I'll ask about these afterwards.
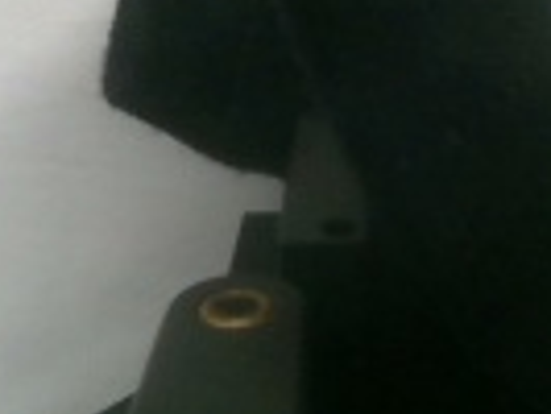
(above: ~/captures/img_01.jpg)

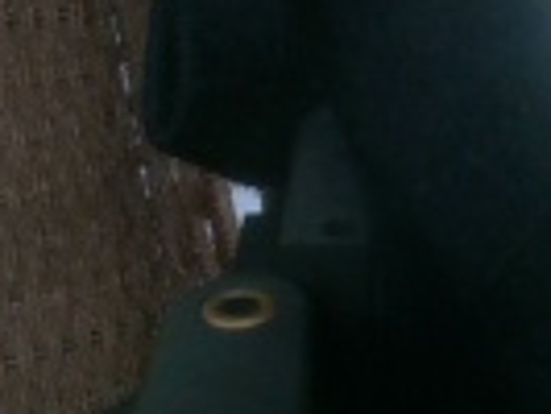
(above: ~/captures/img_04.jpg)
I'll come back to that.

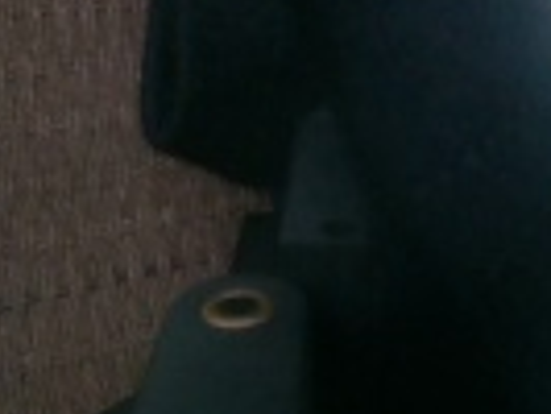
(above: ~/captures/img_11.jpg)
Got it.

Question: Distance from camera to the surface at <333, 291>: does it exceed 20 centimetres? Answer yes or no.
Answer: no

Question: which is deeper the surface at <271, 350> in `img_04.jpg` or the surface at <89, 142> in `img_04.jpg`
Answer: surface at <89, 142> in `img_04.jpg`

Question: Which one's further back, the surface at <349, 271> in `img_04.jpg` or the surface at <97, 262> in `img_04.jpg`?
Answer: surface at <97, 262> in `img_04.jpg`

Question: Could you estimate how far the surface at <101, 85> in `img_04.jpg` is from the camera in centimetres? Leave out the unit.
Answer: 43.0

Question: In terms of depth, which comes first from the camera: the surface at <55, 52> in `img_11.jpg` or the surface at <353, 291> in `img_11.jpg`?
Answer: surface at <353, 291> in `img_11.jpg`

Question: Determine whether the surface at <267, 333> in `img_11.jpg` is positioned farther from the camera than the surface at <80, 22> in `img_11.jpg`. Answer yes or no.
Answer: no

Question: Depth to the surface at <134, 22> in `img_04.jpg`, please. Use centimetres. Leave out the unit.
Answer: 43.6

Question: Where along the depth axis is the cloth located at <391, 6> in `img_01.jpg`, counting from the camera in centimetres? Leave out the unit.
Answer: 7.4

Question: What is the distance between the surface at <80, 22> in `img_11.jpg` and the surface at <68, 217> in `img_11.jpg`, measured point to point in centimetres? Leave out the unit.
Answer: 8.9

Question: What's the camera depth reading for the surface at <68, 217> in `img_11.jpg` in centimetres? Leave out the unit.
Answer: 40.2

